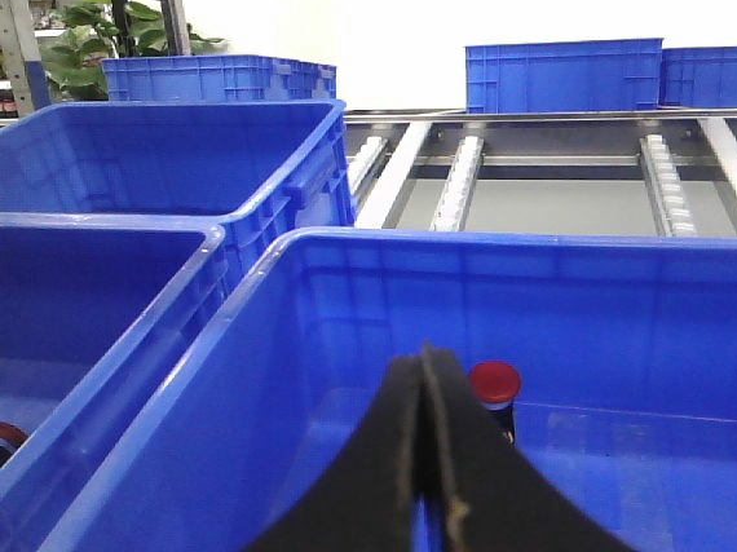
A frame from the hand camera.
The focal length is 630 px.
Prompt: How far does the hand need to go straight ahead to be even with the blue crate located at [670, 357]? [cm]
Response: 30.5

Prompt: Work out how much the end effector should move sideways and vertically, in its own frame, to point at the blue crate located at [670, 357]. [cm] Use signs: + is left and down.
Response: -19.0, 18.3

